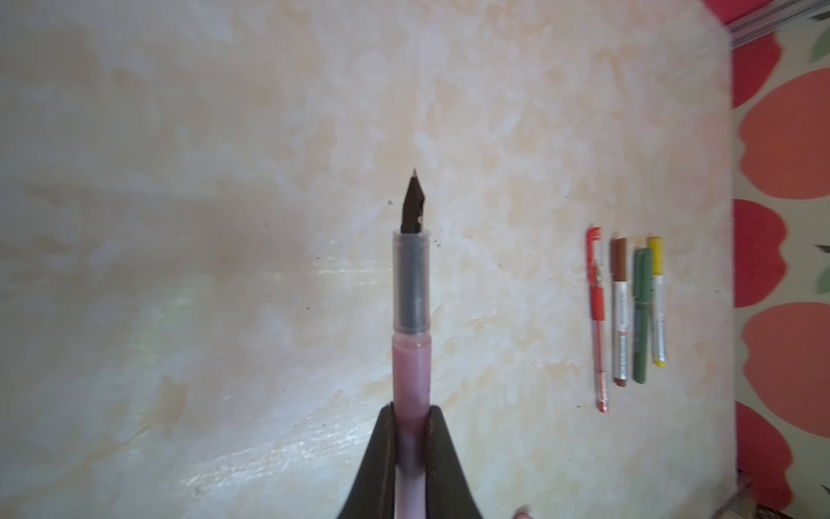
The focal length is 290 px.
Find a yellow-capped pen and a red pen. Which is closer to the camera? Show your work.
Yellow-capped pen: pixel (655, 242), depth ≈ 33.4 cm
Red pen: pixel (595, 276), depth ≈ 28.0 cm
Comparison: 28.0 < 33.4
Answer: red pen
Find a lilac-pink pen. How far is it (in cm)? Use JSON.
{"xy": [410, 240], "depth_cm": 7.4}
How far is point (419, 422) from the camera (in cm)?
8.4
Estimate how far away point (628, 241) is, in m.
0.32
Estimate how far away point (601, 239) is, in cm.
29.4
